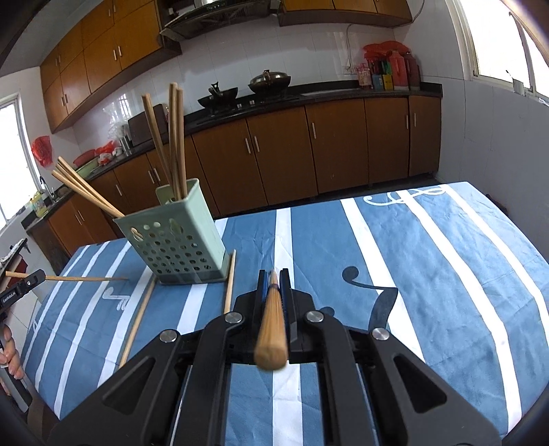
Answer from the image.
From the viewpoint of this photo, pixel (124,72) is 106 cm away.
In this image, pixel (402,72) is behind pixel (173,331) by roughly 105 cm.
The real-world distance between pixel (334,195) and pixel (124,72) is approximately 204 cm.
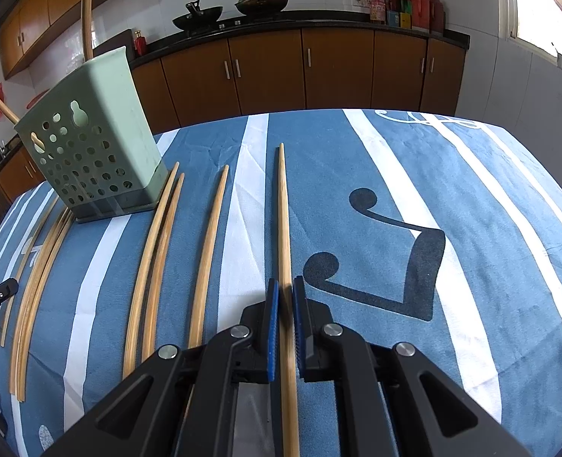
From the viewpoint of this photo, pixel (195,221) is 18 cm away.
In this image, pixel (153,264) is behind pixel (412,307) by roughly 4 cm.
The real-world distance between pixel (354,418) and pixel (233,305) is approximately 10 cm.
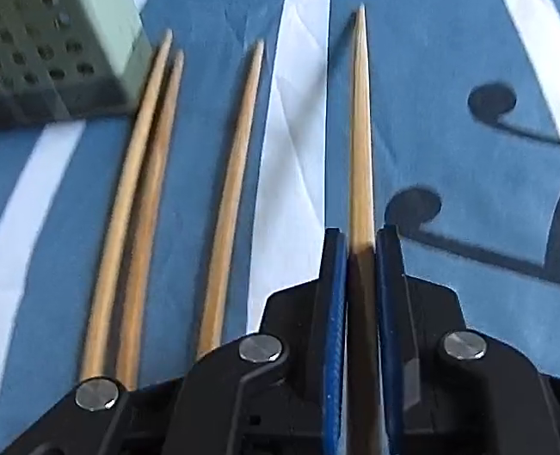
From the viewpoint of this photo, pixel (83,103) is 27 cm away.
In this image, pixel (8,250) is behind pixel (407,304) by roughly 14 cm.
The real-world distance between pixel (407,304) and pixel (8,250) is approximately 20 cm.
